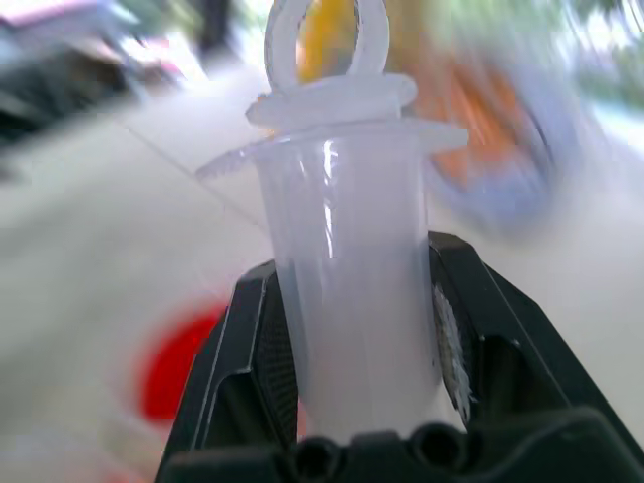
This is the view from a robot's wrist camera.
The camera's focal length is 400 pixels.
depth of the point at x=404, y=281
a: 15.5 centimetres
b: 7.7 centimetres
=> b
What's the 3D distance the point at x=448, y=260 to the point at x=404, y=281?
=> 0.9 centimetres.
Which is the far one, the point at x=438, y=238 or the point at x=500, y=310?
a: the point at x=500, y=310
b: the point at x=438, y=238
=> b
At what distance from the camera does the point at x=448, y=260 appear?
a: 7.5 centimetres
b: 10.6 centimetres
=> a
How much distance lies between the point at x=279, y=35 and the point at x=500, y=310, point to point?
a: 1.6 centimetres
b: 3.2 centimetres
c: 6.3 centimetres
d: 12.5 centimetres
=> c
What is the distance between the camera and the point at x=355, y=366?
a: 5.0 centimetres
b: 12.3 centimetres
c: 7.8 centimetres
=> c
